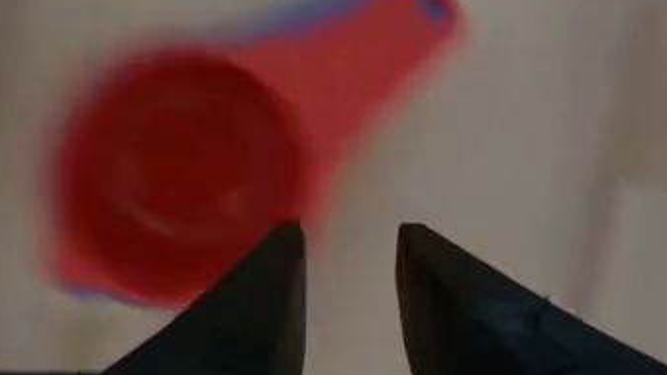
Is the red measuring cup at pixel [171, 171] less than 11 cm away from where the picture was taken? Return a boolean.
false
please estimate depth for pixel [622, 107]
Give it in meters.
0.276 m
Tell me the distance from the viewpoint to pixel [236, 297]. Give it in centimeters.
7.6 cm
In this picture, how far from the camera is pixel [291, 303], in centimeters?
7.9 cm
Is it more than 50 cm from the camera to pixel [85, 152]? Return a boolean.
false
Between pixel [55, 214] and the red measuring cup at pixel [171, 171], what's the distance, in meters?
0.044 m
